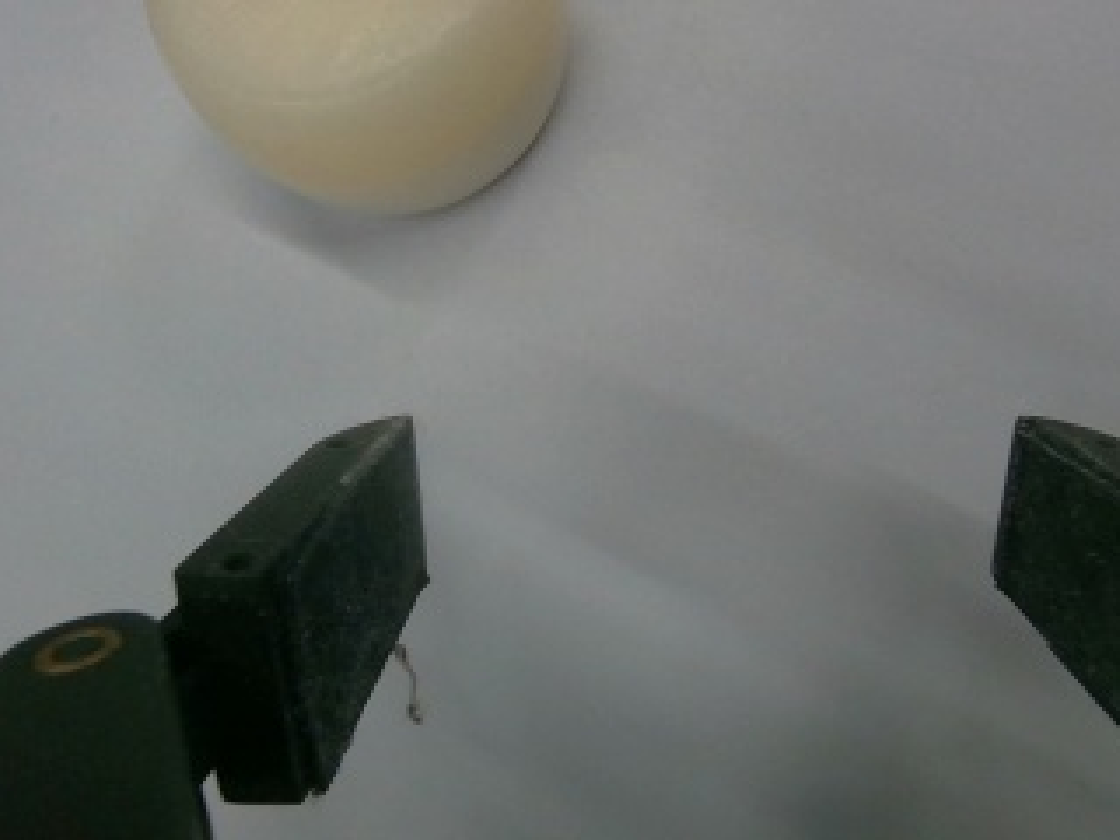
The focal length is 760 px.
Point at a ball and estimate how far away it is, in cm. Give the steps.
Pixel: (358, 92)
Opposite edges: (194, 106), (551, 106)
Size in pixels = 551 - 194 = 357 px
True size: about 5.5 cm
Depth = focal length * true size / size in pixels = 760 * 5.5 / 357 = 11.7 cm
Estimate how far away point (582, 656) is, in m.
0.118
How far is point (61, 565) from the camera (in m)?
0.136
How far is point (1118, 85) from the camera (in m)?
0.125
